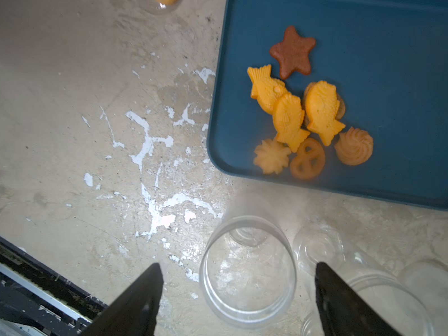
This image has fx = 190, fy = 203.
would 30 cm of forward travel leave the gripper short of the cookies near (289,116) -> nope
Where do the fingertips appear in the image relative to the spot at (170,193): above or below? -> below
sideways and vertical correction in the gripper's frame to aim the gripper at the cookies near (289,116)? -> right by 5 cm, up by 4 cm
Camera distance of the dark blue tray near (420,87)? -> 22 cm
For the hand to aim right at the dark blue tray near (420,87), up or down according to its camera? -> up
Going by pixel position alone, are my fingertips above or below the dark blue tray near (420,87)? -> below
